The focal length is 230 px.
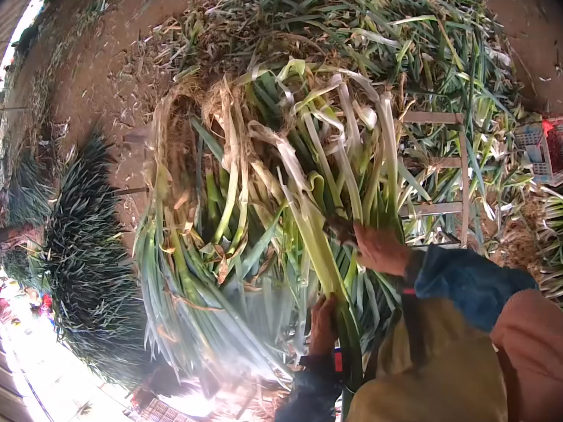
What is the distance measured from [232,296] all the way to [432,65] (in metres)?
1.238

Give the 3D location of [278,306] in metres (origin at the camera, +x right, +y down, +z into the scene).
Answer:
(-0.010, 0.280, 0.633)

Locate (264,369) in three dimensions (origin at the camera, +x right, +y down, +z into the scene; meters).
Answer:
(-0.056, 0.514, 0.616)

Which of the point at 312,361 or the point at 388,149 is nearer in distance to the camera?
the point at 312,361

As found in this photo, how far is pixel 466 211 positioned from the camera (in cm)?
68.4

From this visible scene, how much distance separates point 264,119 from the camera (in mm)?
607

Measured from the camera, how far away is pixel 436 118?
0.689 m

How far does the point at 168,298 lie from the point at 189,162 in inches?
15.32

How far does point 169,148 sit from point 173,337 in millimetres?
577

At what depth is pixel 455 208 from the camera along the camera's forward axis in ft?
2.286

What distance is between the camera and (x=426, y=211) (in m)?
0.709

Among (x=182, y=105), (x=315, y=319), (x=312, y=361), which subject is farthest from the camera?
(x=182, y=105)

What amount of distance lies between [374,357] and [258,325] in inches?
14.71

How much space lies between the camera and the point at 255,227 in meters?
0.596

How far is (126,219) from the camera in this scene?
1388 mm

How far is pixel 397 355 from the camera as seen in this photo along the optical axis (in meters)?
0.344

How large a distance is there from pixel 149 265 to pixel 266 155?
0.451 metres

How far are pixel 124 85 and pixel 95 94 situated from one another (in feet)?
1.419

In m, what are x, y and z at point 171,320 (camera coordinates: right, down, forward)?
(-0.337, 0.329, 0.585)

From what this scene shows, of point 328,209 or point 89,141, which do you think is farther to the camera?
point 89,141

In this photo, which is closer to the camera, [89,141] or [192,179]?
[192,179]

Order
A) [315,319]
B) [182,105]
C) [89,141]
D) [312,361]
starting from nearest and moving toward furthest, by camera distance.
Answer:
[312,361] < [315,319] < [182,105] < [89,141]

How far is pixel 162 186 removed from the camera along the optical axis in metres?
0.528
